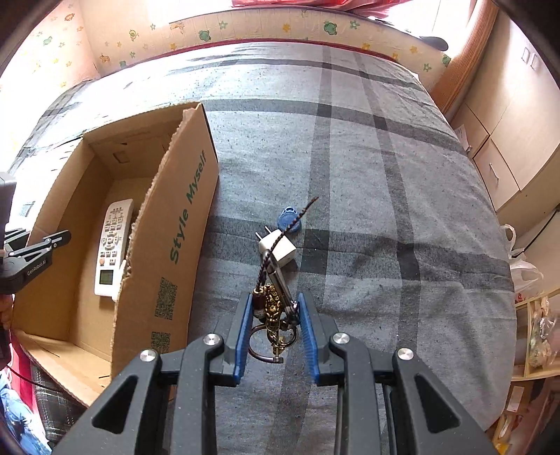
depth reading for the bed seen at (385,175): 0.279 metres
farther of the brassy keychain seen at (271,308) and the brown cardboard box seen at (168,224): the brown cardboard box
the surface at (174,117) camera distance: 0.197 metres
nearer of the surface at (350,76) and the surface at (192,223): the surface at (192,223)
